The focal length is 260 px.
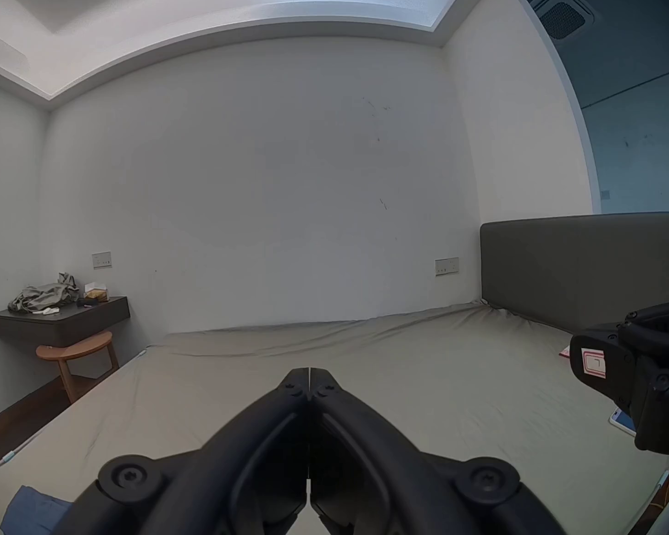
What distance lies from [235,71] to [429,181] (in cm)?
140.0

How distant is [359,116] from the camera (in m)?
1.384

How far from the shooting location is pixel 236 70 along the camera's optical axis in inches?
49.33

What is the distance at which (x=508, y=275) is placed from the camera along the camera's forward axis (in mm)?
1285

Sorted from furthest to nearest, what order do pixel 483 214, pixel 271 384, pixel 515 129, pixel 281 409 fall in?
pixel 483 214
pixel 515 129
pixel 271 384
pixel 281 409

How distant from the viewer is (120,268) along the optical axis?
4.152 feet

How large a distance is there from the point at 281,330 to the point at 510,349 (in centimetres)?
110.0

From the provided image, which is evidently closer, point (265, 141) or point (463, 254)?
point (265, 141)

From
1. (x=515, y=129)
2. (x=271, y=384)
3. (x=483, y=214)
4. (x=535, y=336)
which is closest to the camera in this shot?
(x=271, y=384)

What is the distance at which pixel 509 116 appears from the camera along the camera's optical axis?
1.087 m

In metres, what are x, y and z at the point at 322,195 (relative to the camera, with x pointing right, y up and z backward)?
(-0.064, 0.398, -1.399)

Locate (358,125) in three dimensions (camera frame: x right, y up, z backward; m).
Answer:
(0.155, 0.829, -1.388)

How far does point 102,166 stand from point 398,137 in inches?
76.60

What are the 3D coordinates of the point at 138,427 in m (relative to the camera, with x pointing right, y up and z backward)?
(-0.544, -0.469, -0.508)

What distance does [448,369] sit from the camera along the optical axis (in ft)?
2.724

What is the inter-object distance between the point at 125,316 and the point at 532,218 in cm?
238.9

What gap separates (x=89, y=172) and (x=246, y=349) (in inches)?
63.93

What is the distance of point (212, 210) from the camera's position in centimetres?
132.3

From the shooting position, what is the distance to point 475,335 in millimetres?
1075

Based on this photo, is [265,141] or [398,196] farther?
[398,196]

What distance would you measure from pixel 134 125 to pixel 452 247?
220.5 centimetres

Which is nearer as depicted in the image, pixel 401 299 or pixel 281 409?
pixel 281 409

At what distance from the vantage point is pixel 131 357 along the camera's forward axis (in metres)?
1.323
